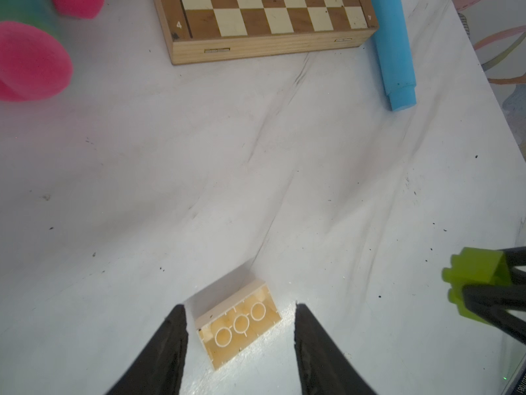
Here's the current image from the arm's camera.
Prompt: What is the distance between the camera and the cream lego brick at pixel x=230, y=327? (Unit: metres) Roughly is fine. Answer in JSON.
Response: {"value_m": 0.17}

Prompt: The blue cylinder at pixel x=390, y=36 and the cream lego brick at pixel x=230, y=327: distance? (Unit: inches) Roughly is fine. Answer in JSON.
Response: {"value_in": 13}

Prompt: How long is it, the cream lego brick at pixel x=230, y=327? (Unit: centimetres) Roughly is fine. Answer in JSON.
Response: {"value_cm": 6}

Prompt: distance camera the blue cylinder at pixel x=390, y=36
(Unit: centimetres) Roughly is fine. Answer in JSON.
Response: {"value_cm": 26}

